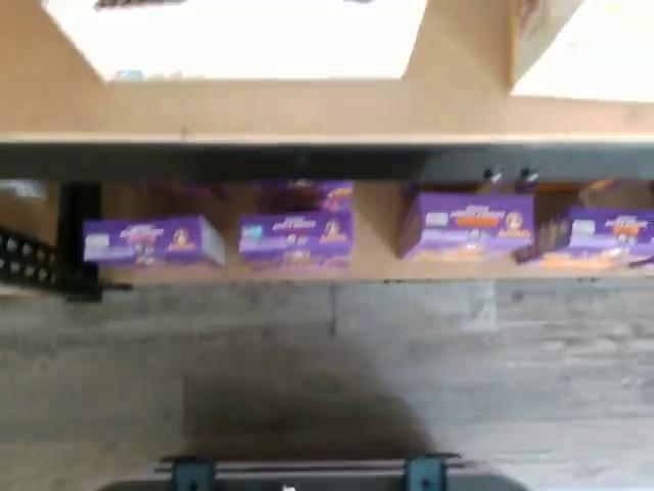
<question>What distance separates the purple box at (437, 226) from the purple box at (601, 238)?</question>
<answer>approx. 20.8cm</answer>
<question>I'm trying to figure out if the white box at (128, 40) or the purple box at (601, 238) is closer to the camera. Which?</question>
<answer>the white box</answer>
